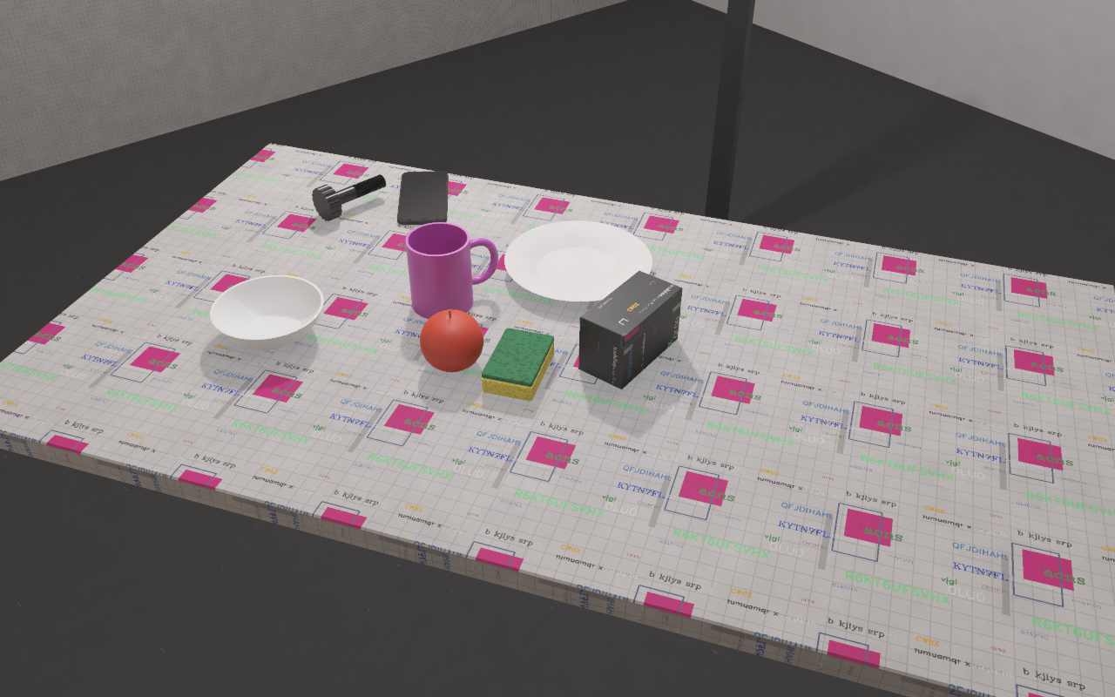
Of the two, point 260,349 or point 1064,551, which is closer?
point 1064,551

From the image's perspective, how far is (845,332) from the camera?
121.0 centimetres

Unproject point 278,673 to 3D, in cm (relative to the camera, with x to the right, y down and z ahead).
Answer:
(-52.0, 60.5, 187.9)

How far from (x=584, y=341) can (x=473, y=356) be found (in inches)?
4.89

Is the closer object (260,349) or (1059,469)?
(1059,469)

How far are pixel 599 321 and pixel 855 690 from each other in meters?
1.124

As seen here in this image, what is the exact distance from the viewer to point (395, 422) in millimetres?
1078

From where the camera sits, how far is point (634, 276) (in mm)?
1168

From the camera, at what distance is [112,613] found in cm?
198.2

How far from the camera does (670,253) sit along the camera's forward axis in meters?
1.344

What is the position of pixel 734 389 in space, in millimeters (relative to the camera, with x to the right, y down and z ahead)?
(198, 45, 1125)

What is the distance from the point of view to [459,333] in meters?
1.105

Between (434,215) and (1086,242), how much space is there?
2465mm

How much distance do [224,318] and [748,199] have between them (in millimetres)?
2379

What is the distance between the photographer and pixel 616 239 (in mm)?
1346

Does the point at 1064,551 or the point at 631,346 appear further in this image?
the point at 631,346

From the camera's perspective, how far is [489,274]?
4.102 feet
